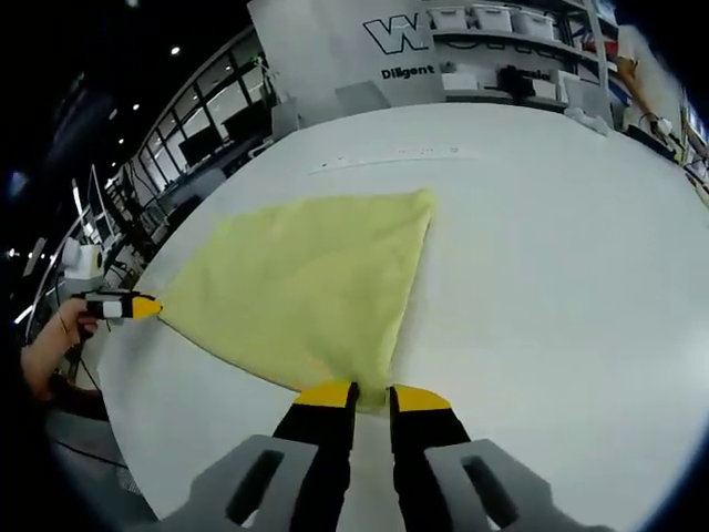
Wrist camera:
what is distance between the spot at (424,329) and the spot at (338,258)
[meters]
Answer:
The distance is about 0.087 m.
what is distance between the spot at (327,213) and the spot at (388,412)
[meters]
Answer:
The distance is about 0.197 m.
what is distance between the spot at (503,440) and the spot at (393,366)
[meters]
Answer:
The distance is about 0.079 m.
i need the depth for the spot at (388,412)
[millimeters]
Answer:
Maybe 113 mm.
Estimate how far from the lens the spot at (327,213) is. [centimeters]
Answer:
The spot at (327,213) sits about 23.8 cm away.
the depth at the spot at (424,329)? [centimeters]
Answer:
14.2 cm or so.
